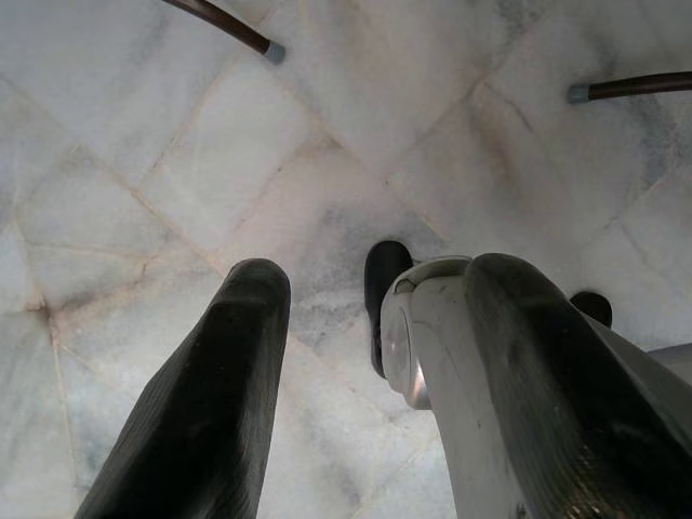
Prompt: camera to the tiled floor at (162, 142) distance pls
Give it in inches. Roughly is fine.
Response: 25 in

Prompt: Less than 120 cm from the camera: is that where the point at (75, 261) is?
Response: yes

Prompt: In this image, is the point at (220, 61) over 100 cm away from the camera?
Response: no

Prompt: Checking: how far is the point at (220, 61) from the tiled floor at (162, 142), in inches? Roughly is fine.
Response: 6 in

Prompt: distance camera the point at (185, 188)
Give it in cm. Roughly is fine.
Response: 63 cm

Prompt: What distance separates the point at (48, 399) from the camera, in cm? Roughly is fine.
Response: 66 cm

